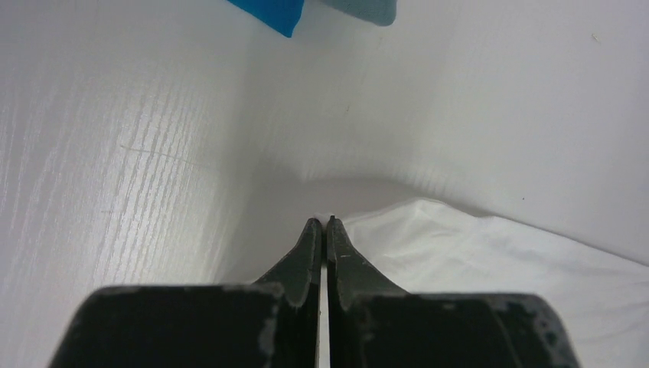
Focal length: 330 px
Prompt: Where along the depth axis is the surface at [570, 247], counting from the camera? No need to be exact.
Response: 26 cm.

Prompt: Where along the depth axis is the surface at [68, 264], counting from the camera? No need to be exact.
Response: 15 cm.

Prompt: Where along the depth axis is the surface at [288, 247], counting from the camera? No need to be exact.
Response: 18 cm.

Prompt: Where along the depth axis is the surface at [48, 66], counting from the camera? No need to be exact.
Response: 13 cm.

